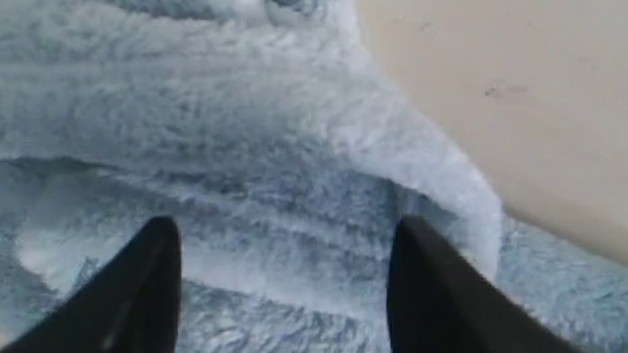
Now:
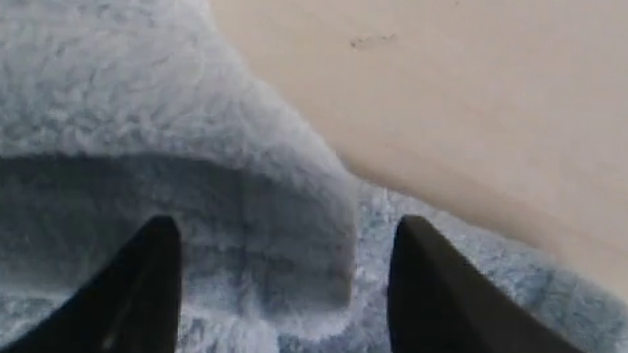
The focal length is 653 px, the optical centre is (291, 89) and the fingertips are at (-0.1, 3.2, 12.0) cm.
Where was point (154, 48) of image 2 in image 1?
[353, 91]
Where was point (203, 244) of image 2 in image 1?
[364, 254]
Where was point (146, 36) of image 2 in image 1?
[345, 82]
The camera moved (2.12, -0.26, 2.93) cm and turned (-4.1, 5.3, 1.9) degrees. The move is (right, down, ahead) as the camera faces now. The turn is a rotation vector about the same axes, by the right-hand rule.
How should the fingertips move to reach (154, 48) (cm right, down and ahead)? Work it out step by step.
Match in image 1: (353, 91)
Lens distortion: small
Corrected for the turn = (353, 91) rotated by (4.1, -5.3, -1.9) degrees = (292, 43)
Parallax in x = 292 - 154 = 138 px
Pixels from centre = 292 - 291 = 1 px
Depth = (focal length * move right - pixels from centre * move ahead) / parallax = (653 * 2.12 - 1 * 2.93) / 138 = (1384.36 - 2.93) / 138 = 1381.43 / 138 = 10.0 cm
Right of the camera = (x - centre x) * depth / focal length = (154 - 291) * 10.0 / 653 = -2.1 cm
Down from the camera = (y - centre y) * depth / focal length = (48 - 89) * 10.0 / 653 = -0.6 cm
From the fingertips = (right, down, depth) - fingertips = (-2.1, -0.6, 10.0) - (-0.1, 3.2, 12.0) = (-2.0, -3.8, -2.0) cm
If I closed now, would that point be between the fingertips? no
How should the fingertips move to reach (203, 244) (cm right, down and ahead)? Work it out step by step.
Match in image 1: (364, 254)
Lens distortion: small
Corrected for the turn = (364, 254) rotated by (4.1, -5.3, -1.9) degrees = (307, 203)
Parallax in x = 307 - 203 = 104 px
Pixels from centre = 307 - 291 = 16 px
Depth = (focal length * move right - pixels from centre * move ahead) / parallax = (653 * 2.12 - 16 * 2.93) / 104 = (1384.36 - 46.88) / 104 = 1337.48 / 104 = 12.9 cm
Right of the camera = (x - centre x) * depth / focal length = (203 - 291) * 12.9 / 653 = -1.7 cm
Down from the camera = (y - centre y) * depth / focal length = (244 - 89) * 12.9 / 653 = 3.1 cm
From the fingertips = (right, down, depth) - fingertips = (-1.7, 3.1, 12.9) - (-0.1, 3.2, 12.0) = (-1.6, -0.1, 0.9) cm
If I closed now, would that point be between the fingertips? maybe
